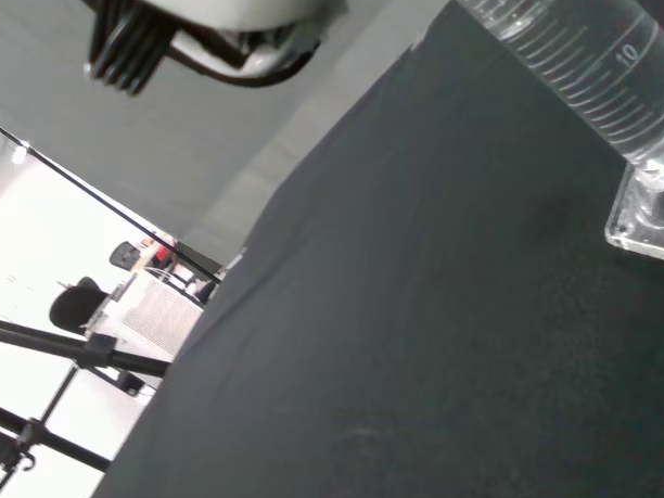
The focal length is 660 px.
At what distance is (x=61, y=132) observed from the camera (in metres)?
2.005

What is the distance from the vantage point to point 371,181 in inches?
19.49

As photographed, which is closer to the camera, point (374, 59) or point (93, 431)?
point (374, 59)

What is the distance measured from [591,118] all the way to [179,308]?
2.314 meters

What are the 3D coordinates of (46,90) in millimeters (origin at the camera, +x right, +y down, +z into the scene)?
(-808, -449, 1896)

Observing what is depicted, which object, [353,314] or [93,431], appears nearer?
[353,314]

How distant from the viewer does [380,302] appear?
32.2cm

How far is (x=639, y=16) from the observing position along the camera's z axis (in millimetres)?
155

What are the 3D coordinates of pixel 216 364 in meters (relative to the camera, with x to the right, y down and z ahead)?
(-0.094, 0.094, 0.540)

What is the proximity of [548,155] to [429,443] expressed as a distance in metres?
0.130

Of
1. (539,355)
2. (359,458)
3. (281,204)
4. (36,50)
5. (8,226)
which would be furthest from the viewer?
(8,226)

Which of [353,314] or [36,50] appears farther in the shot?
[36,50]

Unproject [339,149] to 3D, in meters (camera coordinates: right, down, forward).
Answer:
(0.008, -0.108, 0.712)

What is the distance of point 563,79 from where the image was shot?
0.158 m

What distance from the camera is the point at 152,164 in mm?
2012

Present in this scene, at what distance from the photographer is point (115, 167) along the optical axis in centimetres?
206.1

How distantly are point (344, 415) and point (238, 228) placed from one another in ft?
6.223

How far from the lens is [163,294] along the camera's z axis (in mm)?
2376

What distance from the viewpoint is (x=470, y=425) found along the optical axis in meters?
0.196

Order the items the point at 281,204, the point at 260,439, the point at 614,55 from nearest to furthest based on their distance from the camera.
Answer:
the point at 614,55 → the point at 260,439 → the point at 281,204

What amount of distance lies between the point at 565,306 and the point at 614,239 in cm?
2.4

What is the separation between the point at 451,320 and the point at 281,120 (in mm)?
1582

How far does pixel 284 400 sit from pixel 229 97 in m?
1.507
